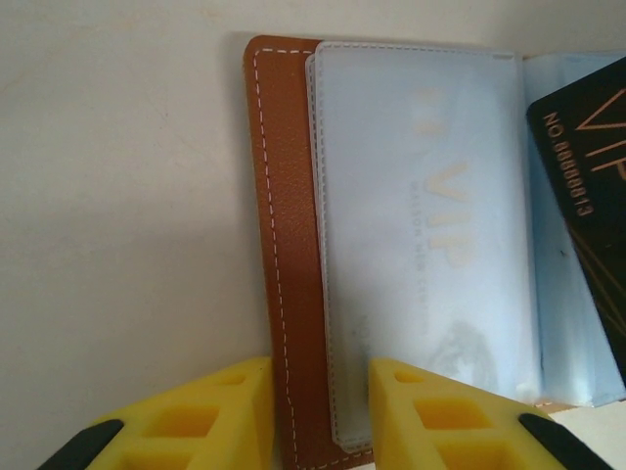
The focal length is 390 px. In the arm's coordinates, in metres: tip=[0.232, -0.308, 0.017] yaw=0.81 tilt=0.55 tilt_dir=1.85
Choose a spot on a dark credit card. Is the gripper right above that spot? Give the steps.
Dark credit card: at (577, 122)
Going straight down, the gripper lands at: (319, 377)
Error right in the image ≈ 0.062 m
Error up in the image ≈ 0.061 m
Image right, in the arm's axes = (cos(yaw), sin(yaw)) = (cos(0.81), sin(0.81)) = (0.689, 0.724)
Image up, in the arm's axes = (-sin(yaw), cos(yaw)) = (-0.724, 0.689)
Move = error right · image right + error up · image up = 0.062 · (0.689, 0.724) + 0.061 · (-0.724, 0.689) = (-0.001, 0.087) m
New position = tip + move = (0.232, -0.308) + (-0.001, 0.087) = (0.231, -0.221) m
Length of the move = √((-0.001)² + 0.087²) = 0.087 m
Lined up (within 0.02 m)? 0.087 ≥ 0.02, so no
